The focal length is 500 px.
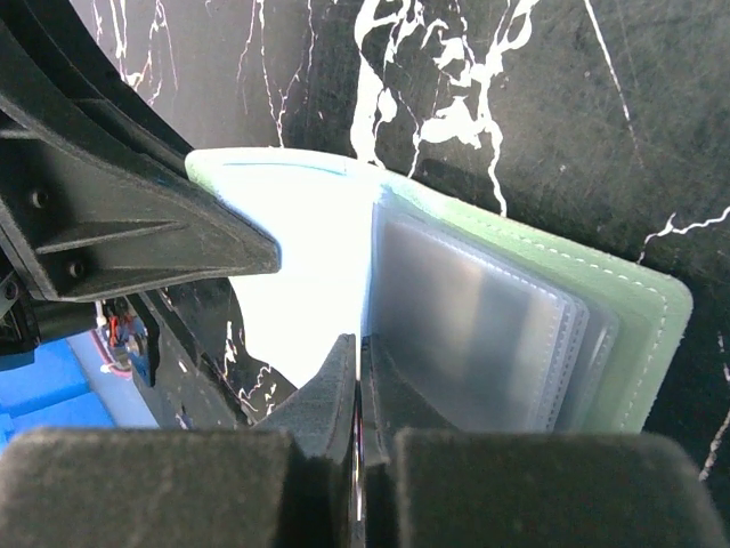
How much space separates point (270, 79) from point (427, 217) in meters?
0.086

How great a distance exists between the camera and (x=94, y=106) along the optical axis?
0.159m

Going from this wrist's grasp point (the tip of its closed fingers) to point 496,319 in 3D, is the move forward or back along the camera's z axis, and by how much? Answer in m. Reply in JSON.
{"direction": "back", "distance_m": 0.026}

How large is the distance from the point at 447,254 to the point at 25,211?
0.133 metres

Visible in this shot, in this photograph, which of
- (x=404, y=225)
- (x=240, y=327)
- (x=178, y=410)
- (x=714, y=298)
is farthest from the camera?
(x=178, y=410)

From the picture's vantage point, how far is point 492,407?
0.134m

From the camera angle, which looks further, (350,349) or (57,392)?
(57,392)

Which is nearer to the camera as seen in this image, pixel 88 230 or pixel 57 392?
pixel 88 230

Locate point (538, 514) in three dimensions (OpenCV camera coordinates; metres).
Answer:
(0.011, 0.015, 0.030)

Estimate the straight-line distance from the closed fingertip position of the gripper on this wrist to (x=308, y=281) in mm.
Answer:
40

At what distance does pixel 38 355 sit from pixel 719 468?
0.765 metres

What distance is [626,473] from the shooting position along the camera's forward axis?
0.032m

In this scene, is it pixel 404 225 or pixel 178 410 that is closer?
pixel 404 225

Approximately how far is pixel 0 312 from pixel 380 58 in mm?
148

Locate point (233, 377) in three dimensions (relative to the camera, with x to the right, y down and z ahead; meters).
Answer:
(-0.073, 0.057, 0.274)

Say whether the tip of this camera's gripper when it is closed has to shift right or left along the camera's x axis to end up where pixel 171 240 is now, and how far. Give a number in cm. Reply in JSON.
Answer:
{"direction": "left", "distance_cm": 6.7}

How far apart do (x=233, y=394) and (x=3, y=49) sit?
0.699 feet

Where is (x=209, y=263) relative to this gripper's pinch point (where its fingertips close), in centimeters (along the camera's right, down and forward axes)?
(-5.5, -2.5, 3.2)

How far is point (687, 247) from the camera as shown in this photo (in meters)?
0.092

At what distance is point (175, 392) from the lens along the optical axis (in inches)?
14.75

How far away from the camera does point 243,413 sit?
294 millimetres

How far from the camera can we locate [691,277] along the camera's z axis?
0.093 meters

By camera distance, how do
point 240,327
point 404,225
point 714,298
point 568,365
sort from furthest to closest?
point 240,327 > point 404,225 > point 568,365 > point 714,298

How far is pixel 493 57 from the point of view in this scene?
11.2 cm

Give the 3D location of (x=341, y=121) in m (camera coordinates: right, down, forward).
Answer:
(-0.007, -0.048, 0.155)

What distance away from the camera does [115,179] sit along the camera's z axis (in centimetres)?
15.9

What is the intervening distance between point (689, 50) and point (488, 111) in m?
0.042
